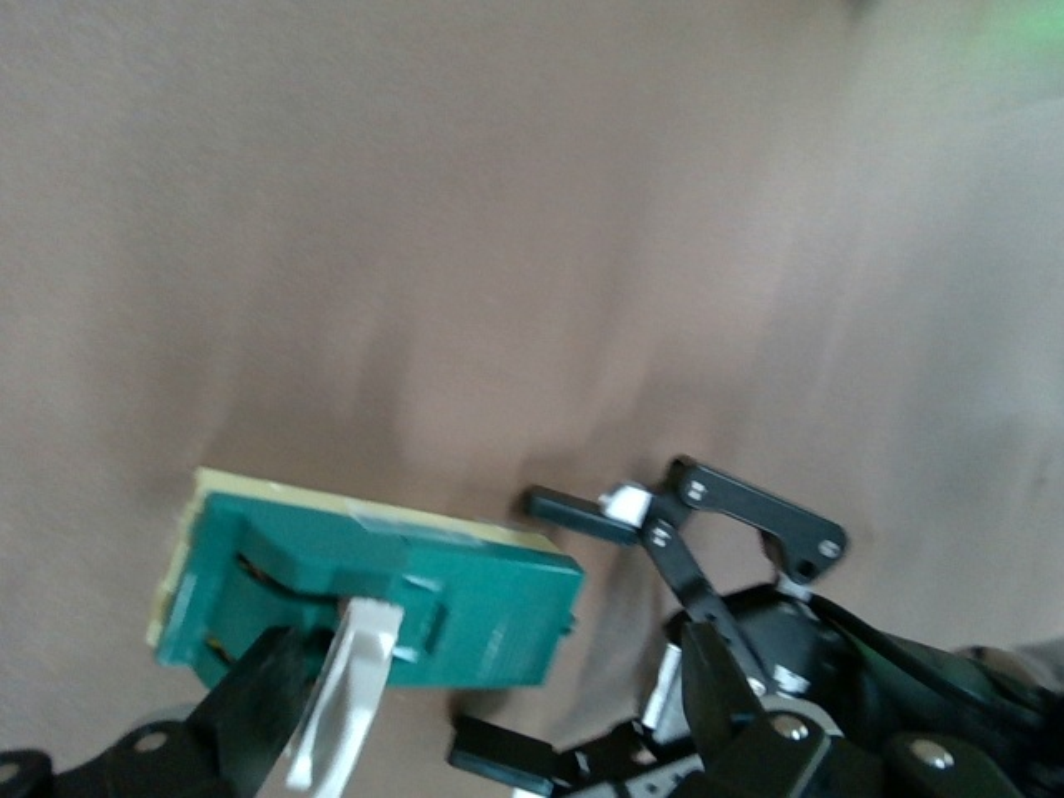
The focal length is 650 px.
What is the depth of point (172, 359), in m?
0.16
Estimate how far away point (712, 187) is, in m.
0.24
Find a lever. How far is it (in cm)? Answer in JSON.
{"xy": [343, 700], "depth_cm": 13.4}
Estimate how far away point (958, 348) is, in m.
0.36
